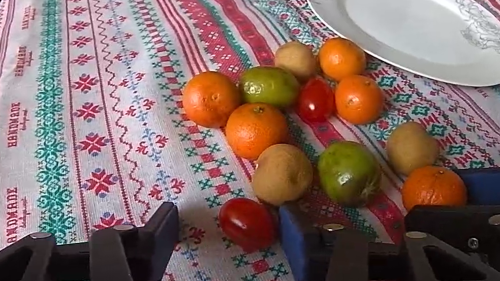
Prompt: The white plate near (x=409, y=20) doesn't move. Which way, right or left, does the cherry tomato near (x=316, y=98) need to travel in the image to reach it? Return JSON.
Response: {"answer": "right"}

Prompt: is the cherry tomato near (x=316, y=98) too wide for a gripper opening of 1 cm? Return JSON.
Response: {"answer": true}

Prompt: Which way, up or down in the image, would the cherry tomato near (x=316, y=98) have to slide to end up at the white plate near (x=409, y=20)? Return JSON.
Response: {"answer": "up"}

